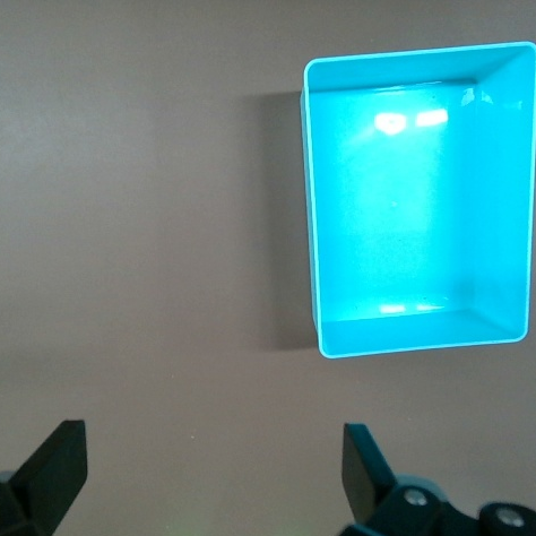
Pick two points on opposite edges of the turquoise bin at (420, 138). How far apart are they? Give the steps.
Actual span: about 32.2 cm
Edge pixels: (418, 51), (435, 347)
Span in the image = sqrt((435 - 418)^2 + (347 - 51)^2) = 296 px
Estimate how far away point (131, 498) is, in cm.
64.3
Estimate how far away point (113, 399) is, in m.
0.612
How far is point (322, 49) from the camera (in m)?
0.529
